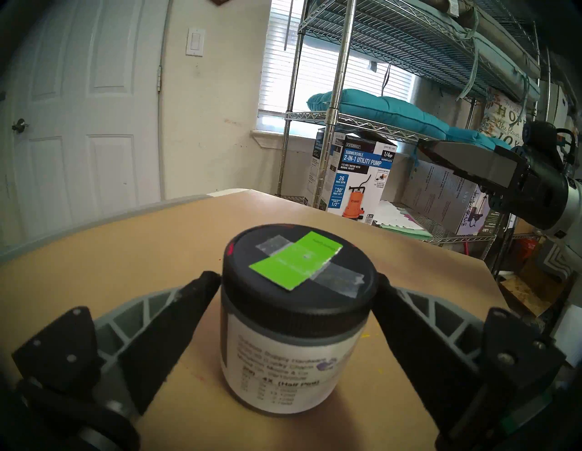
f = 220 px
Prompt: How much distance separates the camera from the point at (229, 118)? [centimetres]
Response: 93.3

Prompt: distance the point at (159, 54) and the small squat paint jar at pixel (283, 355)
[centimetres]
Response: 114.3

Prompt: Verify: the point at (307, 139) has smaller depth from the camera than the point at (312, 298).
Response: no

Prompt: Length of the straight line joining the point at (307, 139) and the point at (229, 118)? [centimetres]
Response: 36.7

